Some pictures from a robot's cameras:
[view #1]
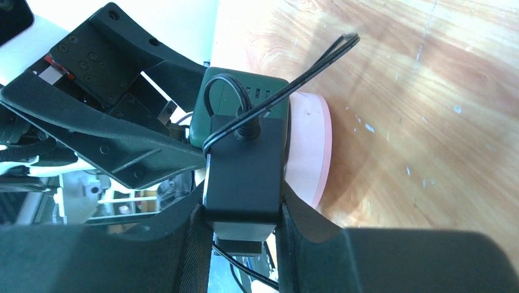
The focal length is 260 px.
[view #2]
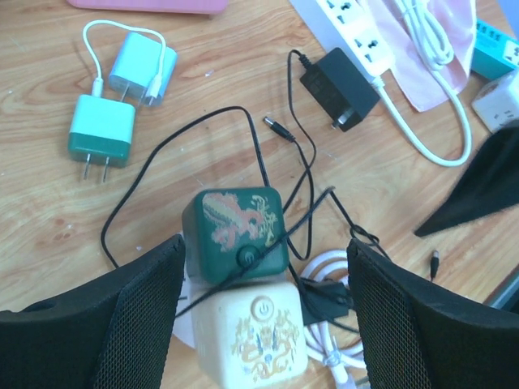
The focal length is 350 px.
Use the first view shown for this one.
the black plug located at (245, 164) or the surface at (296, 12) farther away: The surface at (296, 12).
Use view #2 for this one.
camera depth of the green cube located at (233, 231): 209 mm.
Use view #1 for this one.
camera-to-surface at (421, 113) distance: 138 mm.
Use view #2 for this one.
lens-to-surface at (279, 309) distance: 210 mm.
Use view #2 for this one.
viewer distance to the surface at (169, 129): 300 mm.
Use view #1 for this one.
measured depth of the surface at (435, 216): 131 mm.
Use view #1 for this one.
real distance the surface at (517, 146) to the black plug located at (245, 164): 106 mm.
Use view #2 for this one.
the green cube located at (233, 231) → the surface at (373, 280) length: 112 mm.
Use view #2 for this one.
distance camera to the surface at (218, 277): 200 mm.
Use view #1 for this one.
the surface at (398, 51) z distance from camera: 150 mm.
